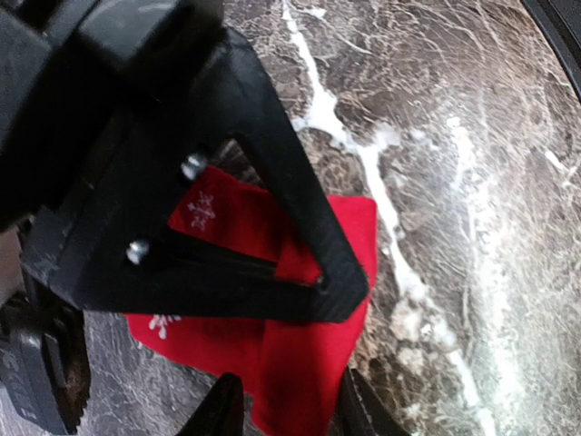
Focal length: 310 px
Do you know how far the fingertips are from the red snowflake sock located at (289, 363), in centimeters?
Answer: 0.9
